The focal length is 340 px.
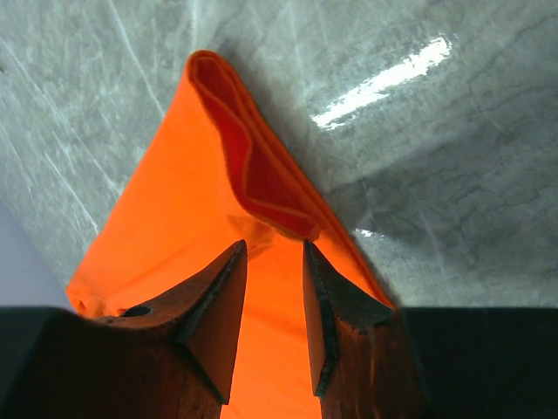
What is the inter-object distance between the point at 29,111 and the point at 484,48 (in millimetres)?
409

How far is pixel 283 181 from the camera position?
0.149m

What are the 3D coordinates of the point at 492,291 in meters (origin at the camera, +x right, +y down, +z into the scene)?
(0.074, 0.030, 0.122)

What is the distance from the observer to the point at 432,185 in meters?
0.118

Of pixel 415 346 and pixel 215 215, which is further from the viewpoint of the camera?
pixel 215 215

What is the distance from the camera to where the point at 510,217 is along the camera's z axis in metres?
0.107

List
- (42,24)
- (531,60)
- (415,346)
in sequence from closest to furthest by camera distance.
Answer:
(415,346)
(531,60)
(42,24)

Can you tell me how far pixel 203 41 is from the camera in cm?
15.4

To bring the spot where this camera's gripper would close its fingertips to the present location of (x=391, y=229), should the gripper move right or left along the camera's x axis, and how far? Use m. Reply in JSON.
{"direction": "right", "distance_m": 0.047}

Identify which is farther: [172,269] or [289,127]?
[172,269]

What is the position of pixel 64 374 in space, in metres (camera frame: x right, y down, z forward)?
(-0.024, 0.018, 0.037)

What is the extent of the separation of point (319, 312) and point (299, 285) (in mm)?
110

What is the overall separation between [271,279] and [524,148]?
0.477 feet

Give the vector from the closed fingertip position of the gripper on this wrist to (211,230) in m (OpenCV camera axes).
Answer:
(-0.041, -0.004, 0.065)

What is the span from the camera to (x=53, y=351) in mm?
35

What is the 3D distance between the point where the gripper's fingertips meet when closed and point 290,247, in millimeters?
30

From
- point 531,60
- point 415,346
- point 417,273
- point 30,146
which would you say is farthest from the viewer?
point 30,146

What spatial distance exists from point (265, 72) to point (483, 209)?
96 mm

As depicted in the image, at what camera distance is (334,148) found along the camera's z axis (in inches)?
5.38

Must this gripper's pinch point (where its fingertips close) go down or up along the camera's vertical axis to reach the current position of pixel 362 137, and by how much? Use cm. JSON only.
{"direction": "up", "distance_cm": 4.4}

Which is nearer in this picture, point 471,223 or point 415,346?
point 415,346

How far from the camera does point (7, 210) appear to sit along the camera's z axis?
0.746m

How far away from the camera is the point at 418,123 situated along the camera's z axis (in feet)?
0.365

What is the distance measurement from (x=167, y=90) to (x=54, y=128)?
207 millimetres

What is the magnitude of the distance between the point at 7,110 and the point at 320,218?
43.0cm

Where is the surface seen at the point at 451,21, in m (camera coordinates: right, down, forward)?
(0.045, -0.051, 0.093)

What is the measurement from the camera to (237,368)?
31.0 cm
